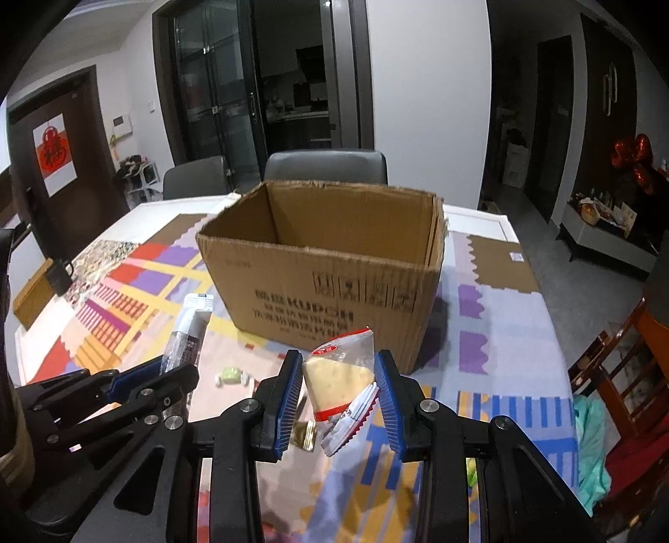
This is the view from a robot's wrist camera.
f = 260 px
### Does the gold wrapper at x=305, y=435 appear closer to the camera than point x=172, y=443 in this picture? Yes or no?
no

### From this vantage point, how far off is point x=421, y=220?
0.29 metres

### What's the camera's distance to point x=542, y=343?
0.27 metres

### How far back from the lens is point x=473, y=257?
0.42 metres

